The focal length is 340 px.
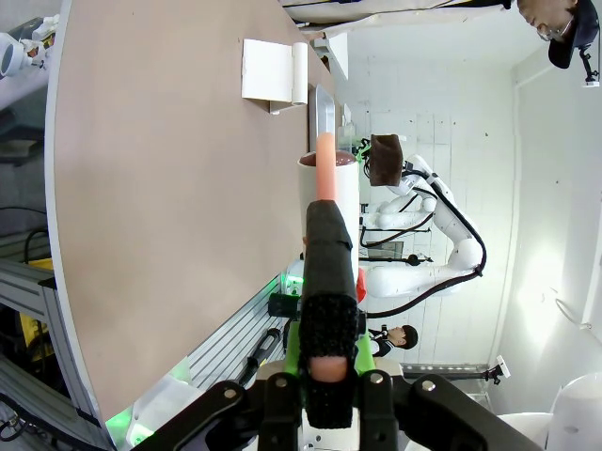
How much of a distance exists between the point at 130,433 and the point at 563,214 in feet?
10.583

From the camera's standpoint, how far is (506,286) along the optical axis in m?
3.675

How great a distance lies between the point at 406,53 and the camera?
351.0cm

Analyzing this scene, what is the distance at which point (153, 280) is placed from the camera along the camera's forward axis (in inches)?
12.97

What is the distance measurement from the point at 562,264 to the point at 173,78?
10.362 feet

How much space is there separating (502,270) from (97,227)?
4.342 metres

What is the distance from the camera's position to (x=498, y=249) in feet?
12.001

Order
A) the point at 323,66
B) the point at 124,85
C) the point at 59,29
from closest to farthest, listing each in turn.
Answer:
the point at 59,29 < the point at 124,85 < the point at 323,66

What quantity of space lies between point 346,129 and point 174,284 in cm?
236.7

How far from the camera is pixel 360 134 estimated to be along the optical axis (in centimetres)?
396.0

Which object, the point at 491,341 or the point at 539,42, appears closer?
the point at 539,42

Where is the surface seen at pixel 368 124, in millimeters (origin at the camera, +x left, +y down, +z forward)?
(-802, -1275, 3914)

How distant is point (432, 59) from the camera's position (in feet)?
11.570

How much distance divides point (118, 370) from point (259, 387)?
243 mm

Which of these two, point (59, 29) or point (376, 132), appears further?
point (376, 132)

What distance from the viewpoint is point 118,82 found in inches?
10.08

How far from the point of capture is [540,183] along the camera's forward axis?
9.298ft

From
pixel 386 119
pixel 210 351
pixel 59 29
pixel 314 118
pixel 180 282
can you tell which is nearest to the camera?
pixel 59 29

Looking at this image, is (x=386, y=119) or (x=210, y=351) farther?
(x=386, y=119)

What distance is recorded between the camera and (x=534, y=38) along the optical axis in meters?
2.319

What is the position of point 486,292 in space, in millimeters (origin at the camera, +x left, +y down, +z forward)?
(-2313, 773, 3790)

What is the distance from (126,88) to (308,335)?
28.3cm

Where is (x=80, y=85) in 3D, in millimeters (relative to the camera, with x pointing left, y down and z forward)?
(176, -116, 215)
